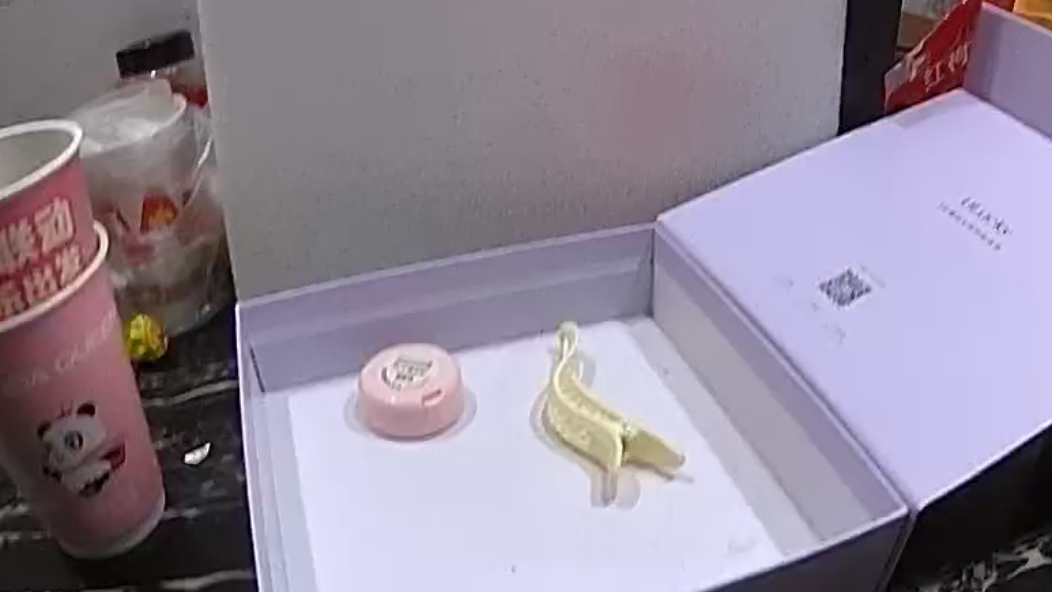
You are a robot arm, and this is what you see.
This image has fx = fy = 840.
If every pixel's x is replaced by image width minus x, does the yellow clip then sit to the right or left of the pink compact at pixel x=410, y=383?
left
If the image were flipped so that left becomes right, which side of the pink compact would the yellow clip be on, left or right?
left
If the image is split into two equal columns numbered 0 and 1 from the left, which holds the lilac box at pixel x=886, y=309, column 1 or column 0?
column 1
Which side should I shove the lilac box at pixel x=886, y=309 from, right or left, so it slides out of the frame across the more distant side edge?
right
